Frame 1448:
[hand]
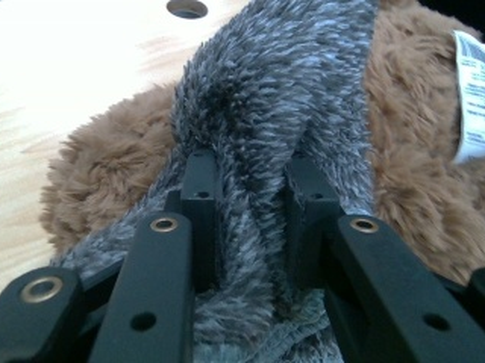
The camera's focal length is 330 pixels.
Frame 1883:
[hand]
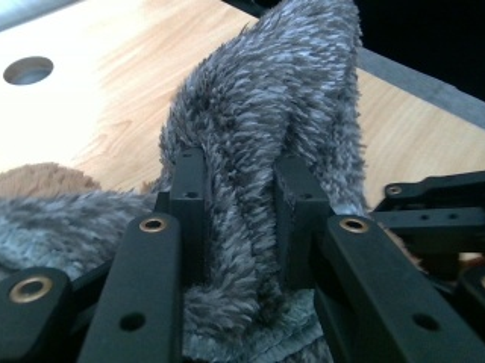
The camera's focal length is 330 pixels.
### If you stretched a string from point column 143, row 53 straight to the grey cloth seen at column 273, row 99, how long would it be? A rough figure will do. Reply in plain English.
About 30 centimeters.

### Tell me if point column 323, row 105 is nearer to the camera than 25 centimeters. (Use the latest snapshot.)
Yes.

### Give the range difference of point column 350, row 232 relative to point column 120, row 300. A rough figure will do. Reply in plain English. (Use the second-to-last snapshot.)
By about 2 centimeters.

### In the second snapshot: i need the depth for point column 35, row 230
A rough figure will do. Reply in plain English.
It's about 9 centimeters away.

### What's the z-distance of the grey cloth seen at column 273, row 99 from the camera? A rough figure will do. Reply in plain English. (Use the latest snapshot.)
I'd estimate 10 centimeters.

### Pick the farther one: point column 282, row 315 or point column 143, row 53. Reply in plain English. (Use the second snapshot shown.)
Point column 143, row 53 is deeper.

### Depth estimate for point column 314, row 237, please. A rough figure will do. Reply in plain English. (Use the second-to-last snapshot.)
I'd estimate 9 centimeters.

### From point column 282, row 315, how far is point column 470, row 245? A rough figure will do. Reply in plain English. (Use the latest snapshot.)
Estimated: 10 centimeters.

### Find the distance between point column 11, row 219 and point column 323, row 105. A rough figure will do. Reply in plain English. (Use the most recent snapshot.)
Roughly 10 centimeters in a straight line.

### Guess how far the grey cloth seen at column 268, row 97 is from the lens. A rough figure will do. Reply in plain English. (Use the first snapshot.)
It's 10 centimeters away.

